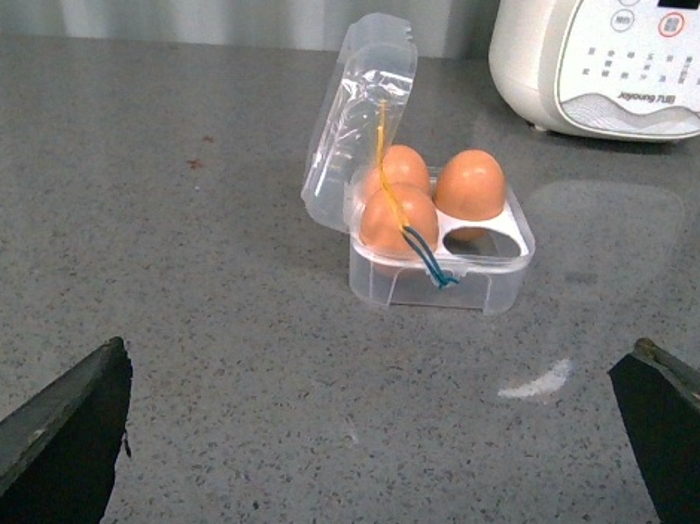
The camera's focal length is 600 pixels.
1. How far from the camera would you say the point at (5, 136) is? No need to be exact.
473 millimetres
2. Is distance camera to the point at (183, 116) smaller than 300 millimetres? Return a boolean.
false
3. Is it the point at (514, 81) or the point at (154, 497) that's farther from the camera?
the point at (514, 81)
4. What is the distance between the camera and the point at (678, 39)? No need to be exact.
461 millimetres
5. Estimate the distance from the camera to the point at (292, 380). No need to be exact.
277 millimetres
